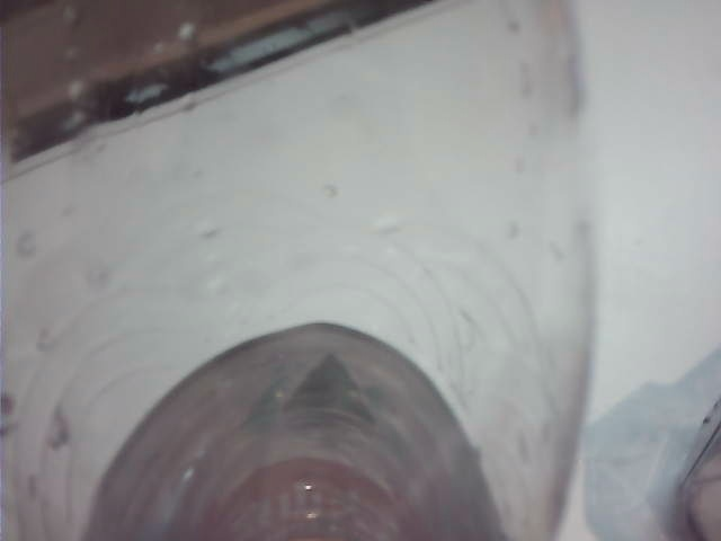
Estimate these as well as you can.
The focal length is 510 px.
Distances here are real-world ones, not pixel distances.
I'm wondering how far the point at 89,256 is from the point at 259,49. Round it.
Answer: Somewhere around 21 cm.
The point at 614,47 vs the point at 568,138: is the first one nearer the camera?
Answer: No.
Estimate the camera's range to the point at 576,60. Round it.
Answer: 34 cm.
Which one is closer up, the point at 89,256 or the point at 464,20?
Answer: I'd say the point at 89,256.
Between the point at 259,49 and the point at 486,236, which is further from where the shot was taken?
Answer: My answer is the point at 259,49.
